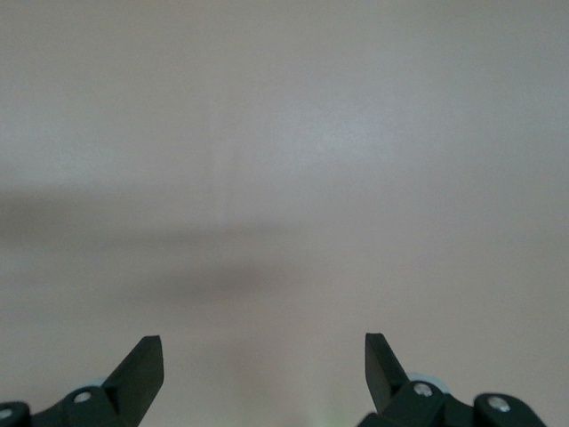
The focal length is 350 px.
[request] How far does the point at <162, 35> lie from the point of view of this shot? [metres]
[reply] 0.606 m
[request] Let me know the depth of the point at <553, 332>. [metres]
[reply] 0.665 m
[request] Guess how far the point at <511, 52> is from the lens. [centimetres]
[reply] 60.4 cm
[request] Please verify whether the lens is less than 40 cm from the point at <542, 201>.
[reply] No
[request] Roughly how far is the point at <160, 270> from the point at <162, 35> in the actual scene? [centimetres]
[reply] 43.0 cm
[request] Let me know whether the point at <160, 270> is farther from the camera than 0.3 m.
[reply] Yes
